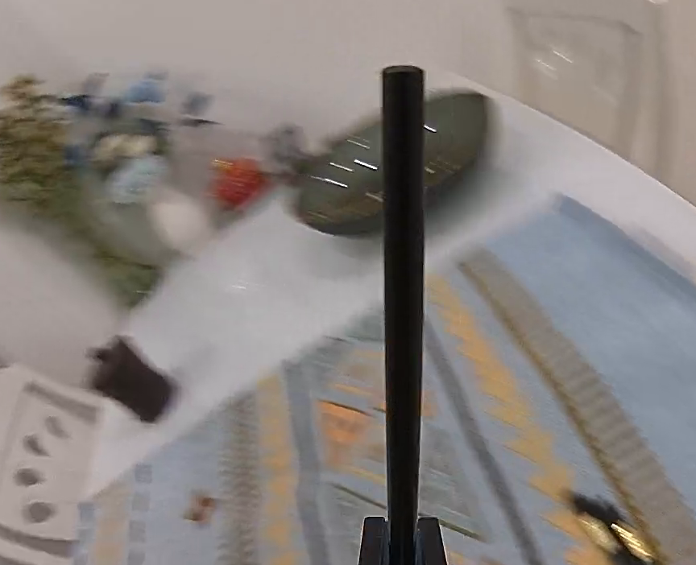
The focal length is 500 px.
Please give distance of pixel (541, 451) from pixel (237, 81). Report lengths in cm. 81.6 cm.
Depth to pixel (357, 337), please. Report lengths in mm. 460 mm.
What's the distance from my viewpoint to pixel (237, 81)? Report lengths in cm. 84.8 cm.
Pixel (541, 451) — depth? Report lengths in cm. 26.8 cm.
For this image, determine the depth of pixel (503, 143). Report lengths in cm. 59.5 cm.
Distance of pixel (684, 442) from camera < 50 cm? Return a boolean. True
